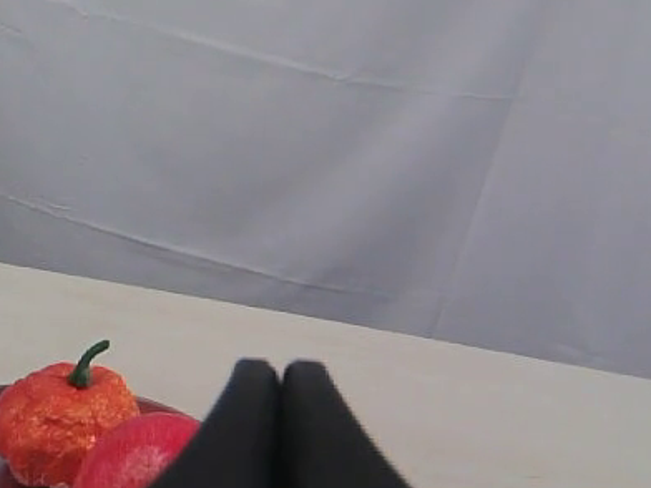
Let me know the depth of the pumpkin at (62, 425). I need it in inches.
Approx. 17.1 in

Can you tell if pixel (137, 200) is more than 64 in away from the camera?
No

So is pixel (234, 181) further from the camera than 30 in, would you say?
Yes

camera to pixel (108, 473) distance pls
I need it in inches.
Approx. 14.7 in

